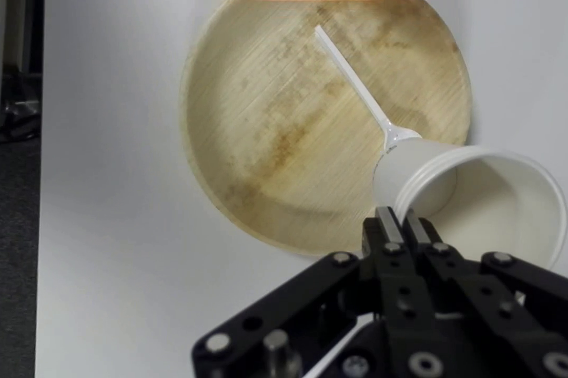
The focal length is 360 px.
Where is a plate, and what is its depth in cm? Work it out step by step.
Pixel: (277, 131)
Edge pixels: (181, 127), (469, 127)
Apparent span = 469 − 181 = 288 px
Actual span ≈ 25.0 cm
Depth = focal length × actual span / apparent span = 360 × 25.0 / 288 = 31.2 cm
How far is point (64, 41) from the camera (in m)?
0.33
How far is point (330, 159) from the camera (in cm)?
34.9
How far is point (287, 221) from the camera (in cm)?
35.8
